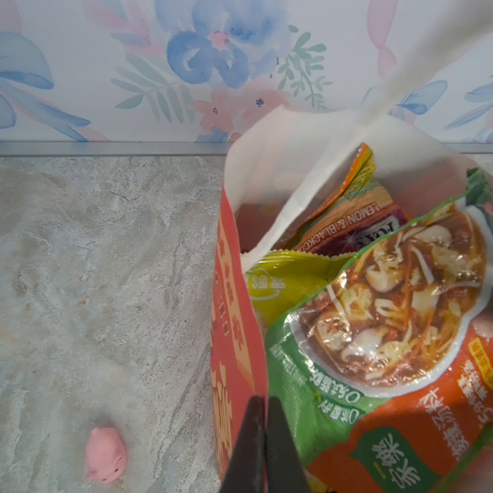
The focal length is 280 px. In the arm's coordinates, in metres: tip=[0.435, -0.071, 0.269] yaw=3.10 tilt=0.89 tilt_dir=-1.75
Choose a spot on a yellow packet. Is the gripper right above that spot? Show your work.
Yellow packet: at (289, 274)
Going straight down, the gripper lands at: (229, 391)
Error right in the image ≈ 0.017 m
Error up in the image ≈ 0.057 m
Image right, in the arm's axes = (cos(yaw), sin(yaw)) = (cos(3.10), sin(3.10)) = (-0.999, 0.042)
Image up, in the arm's axes = (-sin(yaw), cos(yaw)) = (-0.042, -0.999)
Move = error right · image right + error up · image up = 0.017 · (-0.999, 0.042) + 0.057 · (-0.042, -0.999) = (-0.019, -0.056) m
New position = tip + move = (0.435, -0.071) + (-0.019, -0.056) = (0.416, -0.127) m
Length of the move = √((-0.019)² + (-0.056)²) = 0.059 m
Lined up (within 0.02 m)? 0.059 ≥ 0.02, so no
